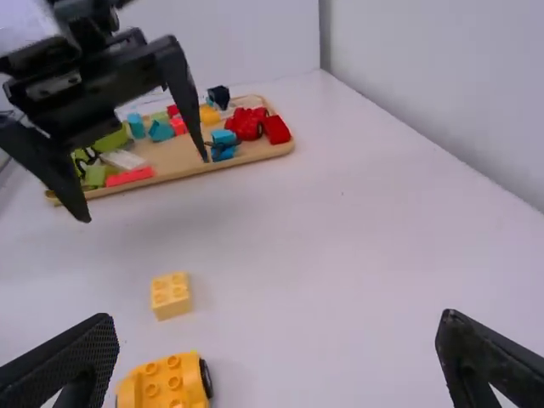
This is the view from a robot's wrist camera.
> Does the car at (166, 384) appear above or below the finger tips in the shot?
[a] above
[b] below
[b] below
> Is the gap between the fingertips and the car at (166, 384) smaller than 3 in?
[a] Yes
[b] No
[b] No
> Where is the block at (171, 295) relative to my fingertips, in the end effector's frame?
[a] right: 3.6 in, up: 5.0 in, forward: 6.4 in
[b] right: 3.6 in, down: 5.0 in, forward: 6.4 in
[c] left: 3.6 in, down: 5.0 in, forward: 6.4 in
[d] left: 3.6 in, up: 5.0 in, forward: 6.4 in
[c] left: 3.6 in, down: 5.0 in, forward: 6.4 in
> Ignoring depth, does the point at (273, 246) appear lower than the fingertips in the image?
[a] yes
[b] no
[b] no
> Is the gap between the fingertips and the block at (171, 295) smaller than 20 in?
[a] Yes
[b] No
[a] Yes
